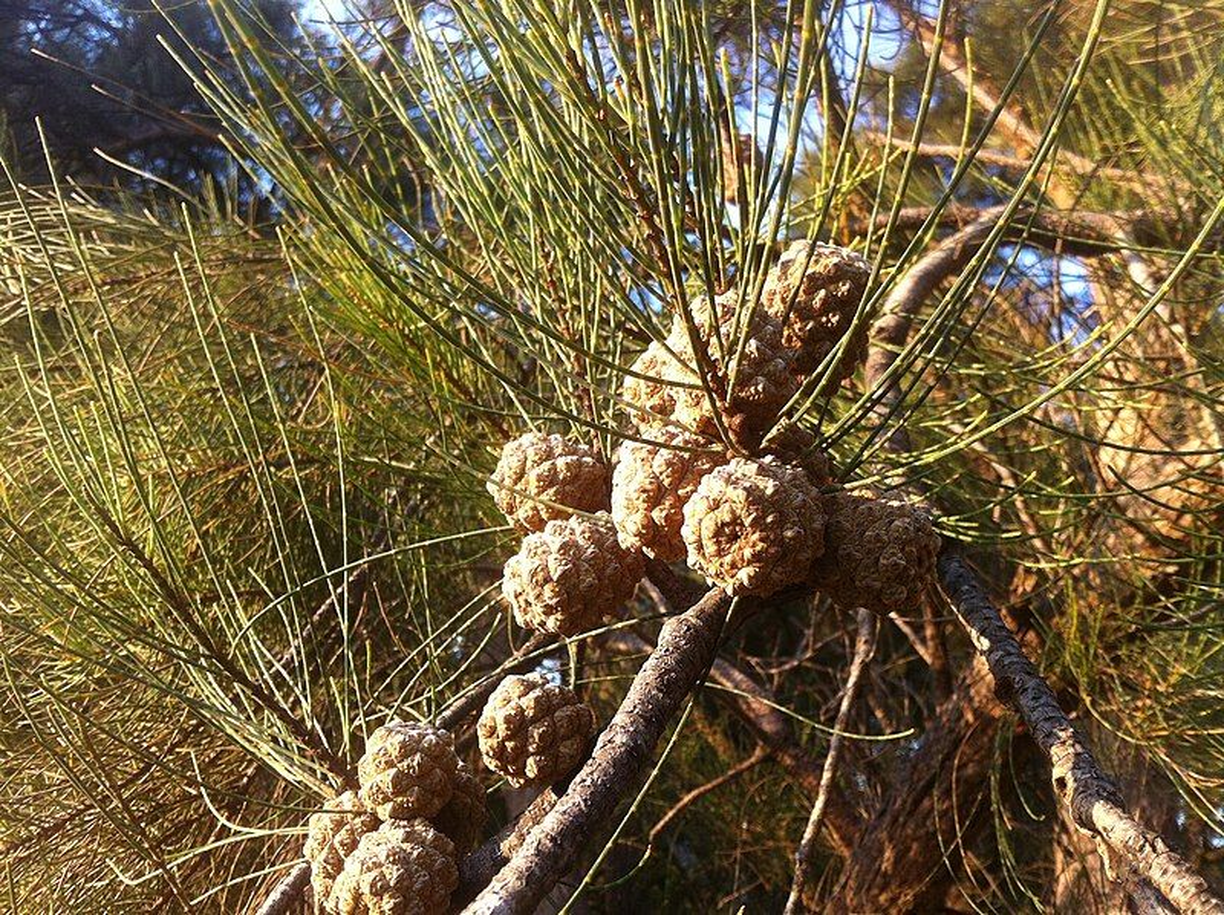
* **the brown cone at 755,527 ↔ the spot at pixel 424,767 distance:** 74 millimeters
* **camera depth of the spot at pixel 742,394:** 277 millimeters
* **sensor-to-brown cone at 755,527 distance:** 266 millimeters
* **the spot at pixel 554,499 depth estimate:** 297 millimeters
